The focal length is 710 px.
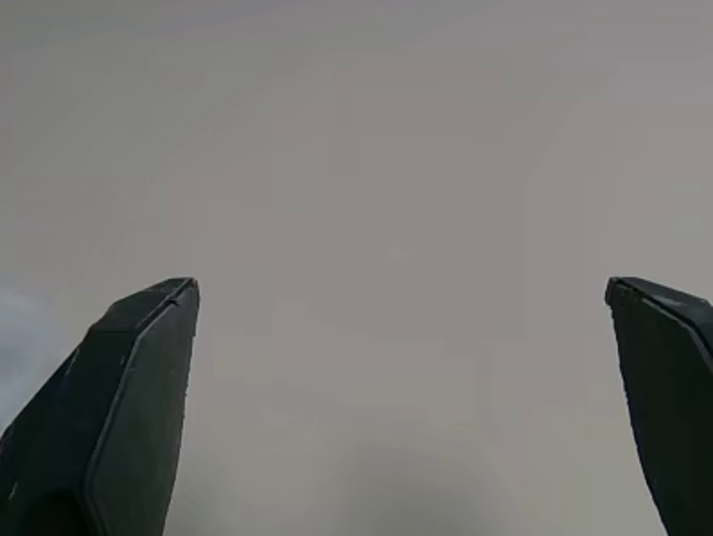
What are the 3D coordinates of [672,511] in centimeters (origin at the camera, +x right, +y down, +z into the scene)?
(4.4, 3.4, 9.9)

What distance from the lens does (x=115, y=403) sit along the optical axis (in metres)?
0.086

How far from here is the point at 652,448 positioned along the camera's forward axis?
105mm

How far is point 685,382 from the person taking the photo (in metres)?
0.096

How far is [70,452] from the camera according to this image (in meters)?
0.079

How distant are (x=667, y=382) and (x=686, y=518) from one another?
0.72 inches

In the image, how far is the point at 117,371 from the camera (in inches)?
3.54

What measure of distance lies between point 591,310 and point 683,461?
13.8 cm

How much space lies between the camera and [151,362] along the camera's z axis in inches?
3.88

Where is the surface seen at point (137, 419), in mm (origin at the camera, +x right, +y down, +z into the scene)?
(-29, 20, 93)

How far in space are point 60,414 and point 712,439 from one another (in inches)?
3.12

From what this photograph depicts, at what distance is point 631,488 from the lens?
0.579 feet

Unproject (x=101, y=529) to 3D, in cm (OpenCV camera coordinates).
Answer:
(-2.8, 2.9, 7.8)

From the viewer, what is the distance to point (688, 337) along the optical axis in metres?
0.096

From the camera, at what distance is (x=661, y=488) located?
4.03 inches
